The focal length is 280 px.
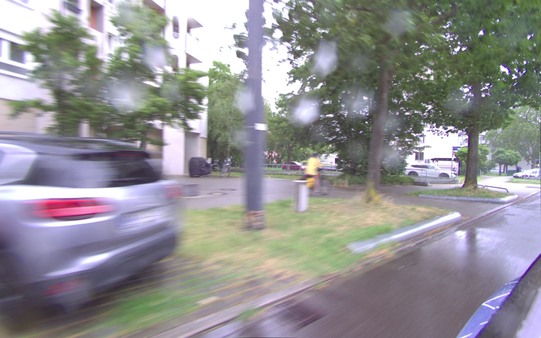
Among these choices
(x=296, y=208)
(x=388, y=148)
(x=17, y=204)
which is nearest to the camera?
(x=17, y=204)

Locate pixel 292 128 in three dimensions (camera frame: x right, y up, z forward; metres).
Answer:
(1.62, 2.26, 17.72)

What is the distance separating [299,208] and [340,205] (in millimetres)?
1308

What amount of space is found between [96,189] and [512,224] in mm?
9818

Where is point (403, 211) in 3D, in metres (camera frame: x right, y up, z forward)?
(3.51, -1.13, 7.21)

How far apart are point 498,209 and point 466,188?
14.0 feet

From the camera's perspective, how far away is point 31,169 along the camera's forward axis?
2512 millimetres

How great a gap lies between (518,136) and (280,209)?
96404 mm

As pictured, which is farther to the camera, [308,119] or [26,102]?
[308,119]

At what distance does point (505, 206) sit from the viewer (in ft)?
37.3

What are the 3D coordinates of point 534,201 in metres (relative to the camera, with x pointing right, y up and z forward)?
(12.68, -1.64, 13.27)

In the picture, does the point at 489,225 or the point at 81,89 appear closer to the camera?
the point at 489,225

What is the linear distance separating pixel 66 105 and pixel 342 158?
1373cm

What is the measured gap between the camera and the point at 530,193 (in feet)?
55.8

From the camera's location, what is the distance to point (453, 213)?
26.2 feet

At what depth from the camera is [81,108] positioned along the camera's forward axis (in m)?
9.16

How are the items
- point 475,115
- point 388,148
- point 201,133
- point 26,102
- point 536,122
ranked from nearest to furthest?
point 26,102, point 475,115, point 388,148, point 201,133, point 536,122

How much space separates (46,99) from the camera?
35.8 ft

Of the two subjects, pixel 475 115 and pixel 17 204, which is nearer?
pixel 17 204

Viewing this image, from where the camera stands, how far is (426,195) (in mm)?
13267

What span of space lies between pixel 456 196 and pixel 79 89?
16.2 m

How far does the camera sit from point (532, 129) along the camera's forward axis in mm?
68955

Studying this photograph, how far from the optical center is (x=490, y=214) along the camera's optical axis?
9.13 m
